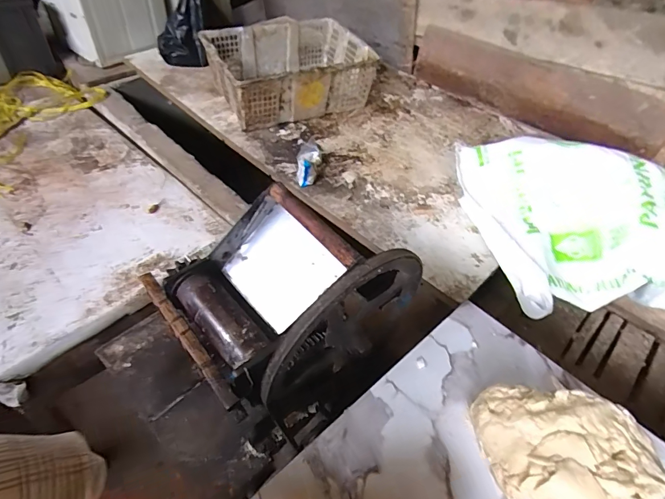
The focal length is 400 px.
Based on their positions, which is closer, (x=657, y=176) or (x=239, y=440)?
(x=239, y=440)

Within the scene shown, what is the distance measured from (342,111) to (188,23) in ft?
2.035

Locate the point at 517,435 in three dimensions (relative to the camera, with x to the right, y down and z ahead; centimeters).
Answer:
(18.0, 18.1, 40.0)

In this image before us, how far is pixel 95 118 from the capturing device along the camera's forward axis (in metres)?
1.233

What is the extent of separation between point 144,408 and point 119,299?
0.819ft

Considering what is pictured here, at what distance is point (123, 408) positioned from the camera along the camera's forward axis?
2.111 feet

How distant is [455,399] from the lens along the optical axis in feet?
1.545

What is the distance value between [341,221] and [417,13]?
913mm

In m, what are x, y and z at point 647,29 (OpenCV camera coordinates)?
(0.814, -0.571, 1.075)

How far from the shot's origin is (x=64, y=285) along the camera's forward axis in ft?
2.648

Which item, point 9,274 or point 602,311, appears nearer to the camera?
point 9,274

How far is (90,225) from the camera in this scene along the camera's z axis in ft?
3.009

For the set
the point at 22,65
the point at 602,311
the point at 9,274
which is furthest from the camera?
the point at 22,65

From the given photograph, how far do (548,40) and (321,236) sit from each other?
1155 millimetres

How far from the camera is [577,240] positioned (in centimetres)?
86.0

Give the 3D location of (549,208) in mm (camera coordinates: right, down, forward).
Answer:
(466, -89, 889)

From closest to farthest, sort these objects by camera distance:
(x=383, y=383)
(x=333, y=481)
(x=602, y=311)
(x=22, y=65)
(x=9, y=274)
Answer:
1. (x=333, y=481)
2. (x=383, y=383)
3. (x=9, y=274)
4. (x=602, y=311)
5. (x=22, y=65)

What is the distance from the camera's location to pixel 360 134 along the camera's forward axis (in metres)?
1.223

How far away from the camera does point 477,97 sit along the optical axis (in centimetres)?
141.4

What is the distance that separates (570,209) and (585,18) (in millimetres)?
648

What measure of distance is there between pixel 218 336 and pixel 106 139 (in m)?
0.950

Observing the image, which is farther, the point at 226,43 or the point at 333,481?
the point at 226,43

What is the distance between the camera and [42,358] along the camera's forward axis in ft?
2.329
